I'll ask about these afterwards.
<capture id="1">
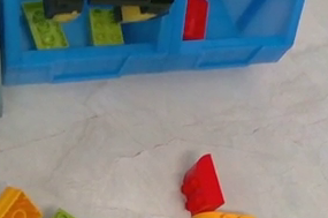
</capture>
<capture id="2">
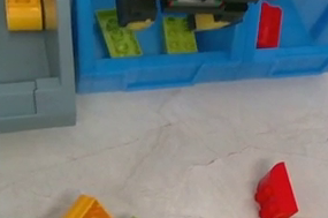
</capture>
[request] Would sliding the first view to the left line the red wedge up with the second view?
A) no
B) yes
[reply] A
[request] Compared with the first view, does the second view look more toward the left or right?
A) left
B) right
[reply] A
